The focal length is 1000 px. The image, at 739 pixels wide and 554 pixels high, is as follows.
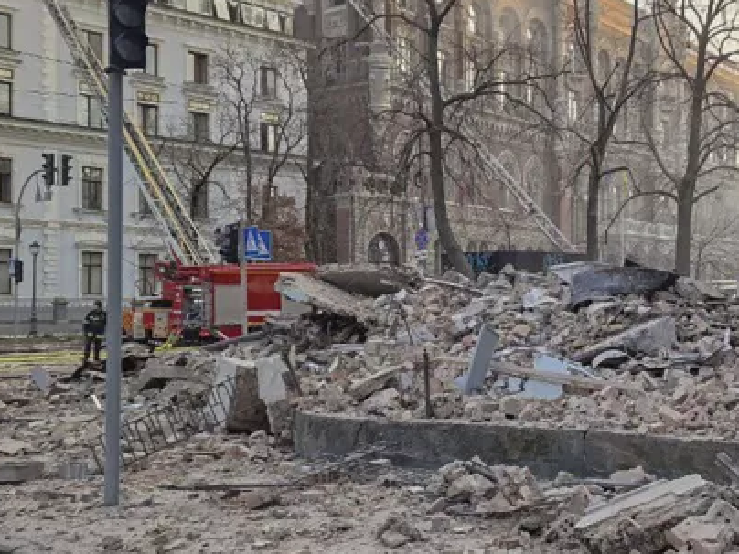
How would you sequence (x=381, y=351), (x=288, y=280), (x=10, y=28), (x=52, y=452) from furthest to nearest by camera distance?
1. (x=10, y=28)
2. (x=288, y=280)
3. (x=381, y=351)
4. (x=52, y=452)

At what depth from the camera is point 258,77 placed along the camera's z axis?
175 ft

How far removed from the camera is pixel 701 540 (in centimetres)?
507

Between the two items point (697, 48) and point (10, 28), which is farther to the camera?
point (10, 28)

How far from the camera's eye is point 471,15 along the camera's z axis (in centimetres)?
5677

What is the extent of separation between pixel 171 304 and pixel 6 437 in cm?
1658

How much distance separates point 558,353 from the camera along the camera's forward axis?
37.0 feet

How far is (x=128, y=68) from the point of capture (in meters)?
7.40

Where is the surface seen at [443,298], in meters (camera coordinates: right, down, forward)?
(1.14, 0.34, 15.39)

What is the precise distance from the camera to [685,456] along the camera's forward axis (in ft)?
23.7

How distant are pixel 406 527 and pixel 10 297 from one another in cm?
4102

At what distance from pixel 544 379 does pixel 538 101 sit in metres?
52.9

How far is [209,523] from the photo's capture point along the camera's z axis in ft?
23.1

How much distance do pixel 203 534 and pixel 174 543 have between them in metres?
0.28

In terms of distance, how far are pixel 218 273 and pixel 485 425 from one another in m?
19.0

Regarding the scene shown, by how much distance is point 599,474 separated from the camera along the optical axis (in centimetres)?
765

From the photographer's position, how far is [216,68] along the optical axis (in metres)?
52.1

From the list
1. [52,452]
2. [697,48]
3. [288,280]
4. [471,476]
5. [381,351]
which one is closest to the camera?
[471,476]

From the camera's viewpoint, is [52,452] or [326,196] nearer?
[52,452]

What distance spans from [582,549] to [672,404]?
302 centimetres

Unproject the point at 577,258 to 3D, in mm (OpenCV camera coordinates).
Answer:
(7183, -631, 34705)

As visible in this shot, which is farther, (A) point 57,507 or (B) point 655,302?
(B) point 655,302

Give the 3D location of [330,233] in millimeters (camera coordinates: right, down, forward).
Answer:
(-1932, -2157, 49441)
